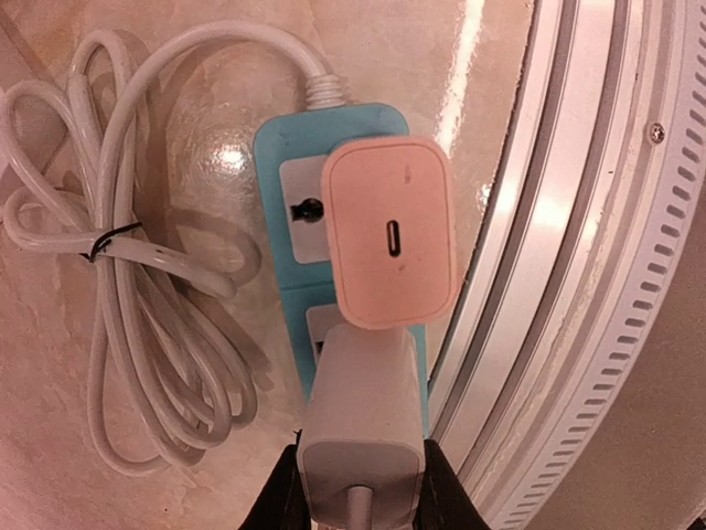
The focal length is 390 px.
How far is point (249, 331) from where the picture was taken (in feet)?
0.551

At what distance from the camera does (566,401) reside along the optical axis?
0.193 metres

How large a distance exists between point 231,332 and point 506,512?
0.230m

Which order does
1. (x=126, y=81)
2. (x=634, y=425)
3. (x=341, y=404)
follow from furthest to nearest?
1. (x=634, y=425)
2. (x=126, y=81)
3. (x=341, y=404)

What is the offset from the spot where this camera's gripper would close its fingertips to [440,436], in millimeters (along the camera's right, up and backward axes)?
(46, -43, -102)

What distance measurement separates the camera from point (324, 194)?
0.077m

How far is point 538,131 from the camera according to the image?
144 millimetres

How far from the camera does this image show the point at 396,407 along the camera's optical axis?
0.081 metres

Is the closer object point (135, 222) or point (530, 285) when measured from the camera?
point (135, 222)

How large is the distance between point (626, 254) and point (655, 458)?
0.210 meters

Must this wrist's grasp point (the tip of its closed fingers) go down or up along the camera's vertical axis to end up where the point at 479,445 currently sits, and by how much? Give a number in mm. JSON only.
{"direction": "down", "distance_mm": 52}

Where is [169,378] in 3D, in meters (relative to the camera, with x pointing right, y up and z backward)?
(-0.070, -0.042, -0.132)

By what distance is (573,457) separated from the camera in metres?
0.212

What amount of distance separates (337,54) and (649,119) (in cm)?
14.9

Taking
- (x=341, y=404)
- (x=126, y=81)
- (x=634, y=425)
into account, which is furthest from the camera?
(x=634, y=425)

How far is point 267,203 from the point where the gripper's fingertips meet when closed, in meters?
0.078

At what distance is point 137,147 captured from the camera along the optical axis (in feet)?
0.450

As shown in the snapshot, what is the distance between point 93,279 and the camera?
0.155 m

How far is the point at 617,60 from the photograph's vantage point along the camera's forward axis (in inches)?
5.20

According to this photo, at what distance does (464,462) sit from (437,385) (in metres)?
0.066

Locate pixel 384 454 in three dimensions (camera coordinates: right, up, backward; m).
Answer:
(0.006, -0.038, -0.073)

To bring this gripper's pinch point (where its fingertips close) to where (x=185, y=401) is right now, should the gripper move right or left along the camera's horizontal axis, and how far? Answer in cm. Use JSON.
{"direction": "left", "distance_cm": 6.5}

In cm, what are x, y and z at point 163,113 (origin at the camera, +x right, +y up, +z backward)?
(-7.5, 6.0, -13.4)

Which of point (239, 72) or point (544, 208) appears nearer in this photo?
point (239, 72)

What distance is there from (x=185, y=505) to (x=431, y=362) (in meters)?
0.192

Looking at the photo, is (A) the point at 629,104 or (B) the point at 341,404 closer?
(B) the point at 341,404

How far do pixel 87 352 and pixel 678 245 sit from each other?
0.325 m
